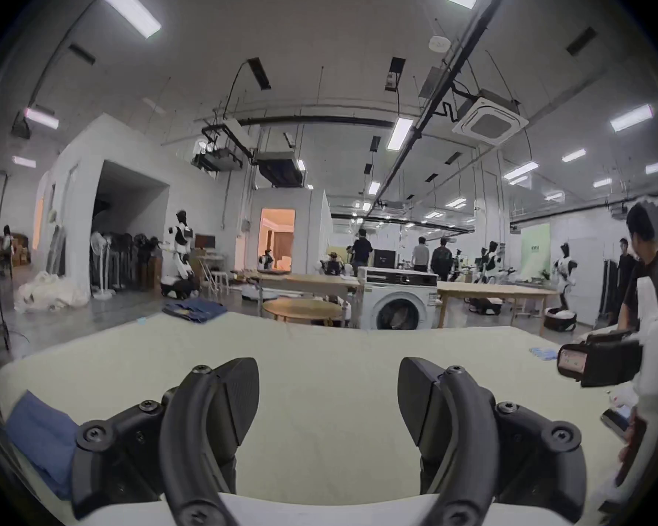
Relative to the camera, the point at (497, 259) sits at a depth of 339.6 cm.
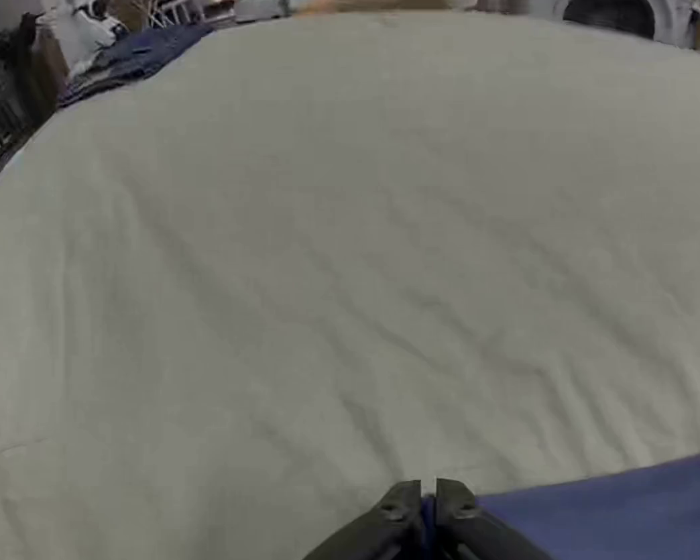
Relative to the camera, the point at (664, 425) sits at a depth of 12.6 cm.
